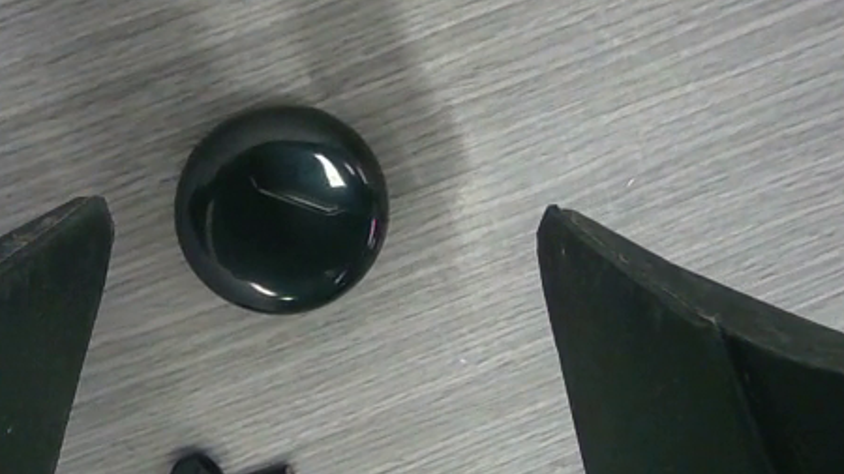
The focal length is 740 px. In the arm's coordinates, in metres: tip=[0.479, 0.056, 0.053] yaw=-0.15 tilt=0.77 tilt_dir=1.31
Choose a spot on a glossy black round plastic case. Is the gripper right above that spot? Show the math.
Glossy black round plastic case: pixel (284, 205)
Spot straight below the gripper: (316, 202)
Offset right in the image ≈ -0.007 m
Offset up in the image ≈ 0.000 m
Image right, in the arm's axes = (cos(yaw), sin(yaw)) = (cos(-0.15), sin(-0.15)) = (0.989, -0.149)
Image up, in the arm's axes = (-sin(yaw), cos(yaw)) = (0.149, 0.989)
Move = offset right * image right + offset up * image up = -0.007 * (0.989, -0.149) + 0.000 * (0.149, 0.989) = (-0.007, 0.001) m
Goal = tip + move = (0.479, 0.056) + (-0.007, 0.001) = (0.472, 0.057) m
Length of the move = sqrt((-0.007)^2 + 0.001^2) = 0.007 m
Lined up (within 0.02 m)? 0.007 < 0.02, so yes
